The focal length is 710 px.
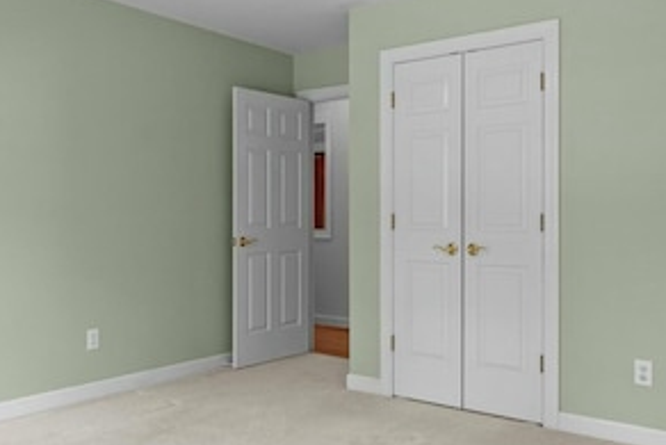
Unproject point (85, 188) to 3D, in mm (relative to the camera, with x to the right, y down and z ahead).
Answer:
(-1489, -206, 4193)

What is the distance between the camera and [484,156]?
13.0ft

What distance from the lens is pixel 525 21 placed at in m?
3.82

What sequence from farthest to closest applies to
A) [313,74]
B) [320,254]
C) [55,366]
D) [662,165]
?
[320,254], [313,74], [55,366], [662,165]

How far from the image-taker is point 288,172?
18.0 ft

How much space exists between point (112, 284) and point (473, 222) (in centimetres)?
222

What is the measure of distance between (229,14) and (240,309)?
204 cm

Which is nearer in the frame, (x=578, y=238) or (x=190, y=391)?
(x=578, y=238)

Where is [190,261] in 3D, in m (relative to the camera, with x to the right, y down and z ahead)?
(-1.00, 0.27, 4.88)

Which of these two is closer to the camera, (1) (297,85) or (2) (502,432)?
(2) (502,432)

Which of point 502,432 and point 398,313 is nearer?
point 502,432

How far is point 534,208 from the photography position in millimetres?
3797

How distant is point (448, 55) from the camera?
4.10m

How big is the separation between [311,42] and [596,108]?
2.42 metres

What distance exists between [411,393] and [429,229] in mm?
992

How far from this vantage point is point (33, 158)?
12.8 feet

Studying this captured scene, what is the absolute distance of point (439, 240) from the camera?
4155mm

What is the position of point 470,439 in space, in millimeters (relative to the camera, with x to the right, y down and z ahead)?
(675, 1068, 3531)

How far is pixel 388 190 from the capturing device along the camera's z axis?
14.3 ft

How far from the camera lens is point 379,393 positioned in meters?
4.39

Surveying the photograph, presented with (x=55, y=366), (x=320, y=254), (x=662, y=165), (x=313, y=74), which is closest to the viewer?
(x=662, y=165)

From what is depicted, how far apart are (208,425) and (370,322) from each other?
1.26 meters

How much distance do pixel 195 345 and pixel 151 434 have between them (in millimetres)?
1404
